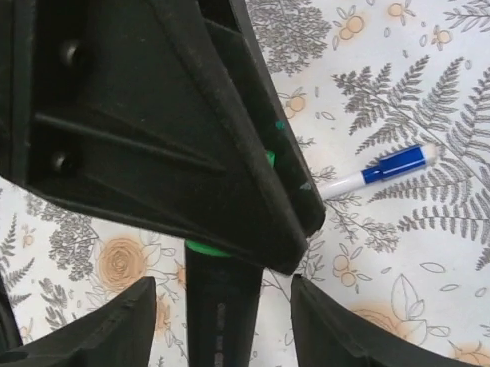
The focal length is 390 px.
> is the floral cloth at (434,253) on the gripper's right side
yes
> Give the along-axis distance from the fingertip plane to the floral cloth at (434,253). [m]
0.051 metres along the approach axis.
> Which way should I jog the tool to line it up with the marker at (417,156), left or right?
I'd say right.
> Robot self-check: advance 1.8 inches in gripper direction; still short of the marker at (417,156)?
yes
